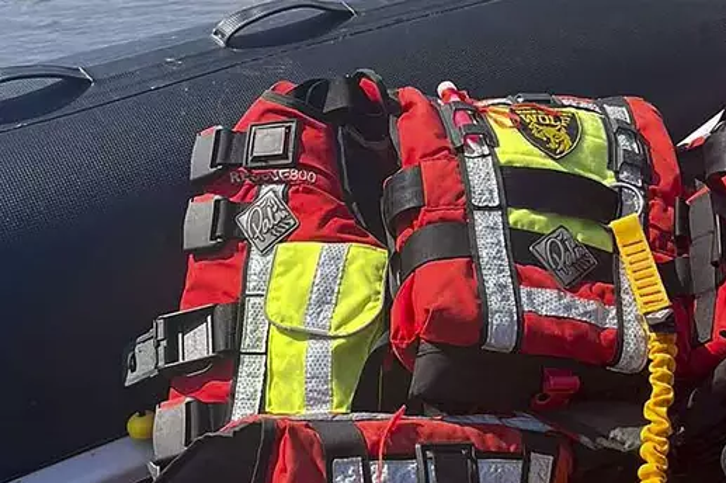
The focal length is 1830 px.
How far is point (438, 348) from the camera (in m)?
1.589
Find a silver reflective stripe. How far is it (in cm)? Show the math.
Pixel: (490, 247)
Endpoints: (476, 138), (504, 351)
Size in the image = √((504 - 476)² + (351 - 138)²) = 215 px
Physical size ≈ 19.1 cm
Distance from the camera = focal length × physical size / size in the image = 1830 × 19.1 / 215 = 162.6 cm
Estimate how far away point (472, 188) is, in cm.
166.1
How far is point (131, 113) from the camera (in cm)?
185.9
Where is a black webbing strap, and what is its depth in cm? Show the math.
Pixel: (516, 194)
Endpoints: (384, 191), (617, 197)
Size in the image = √((617 - 384)² + (197 - 191)²) = 233 px
Physical size ≈ 21.4 cm
Distance from the camera = focal length × physical size / size in the image = 1830 × 21.4 / 233 = 168.1 cm
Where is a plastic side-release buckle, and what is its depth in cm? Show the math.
Pixel: (183, 343)
Endpoints: (125, 369), (236, 318)
Size in the image = √((236 - 125)² + (369 - 318)²) = 122 px
Physical size ≈ 11.4 cm
Distance from the camera = focal length × physical size / size in the image = 1830 × 11.4 / 122 = 171.0 cm
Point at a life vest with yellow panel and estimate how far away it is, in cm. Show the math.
Pixel: (275, 266)
Endpoints: (174, 454), (337, 80)
Size in the image = √((337 - 174)² + (454 - 80)²) = 408 px
Physical size ≈ 38.0 cm
Distance from the camera = focal length × physical size / size in the image = 1830 × 38.0 / 408 = 170.4 cm
